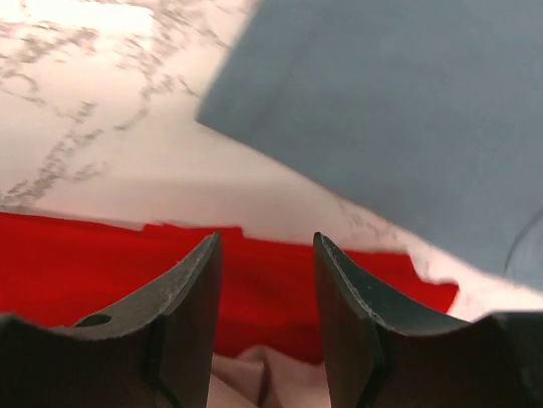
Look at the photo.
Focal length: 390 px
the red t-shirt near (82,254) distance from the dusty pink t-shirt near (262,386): 98 mm
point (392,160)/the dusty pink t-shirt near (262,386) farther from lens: point (392,160)
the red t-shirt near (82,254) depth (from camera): 176 mm
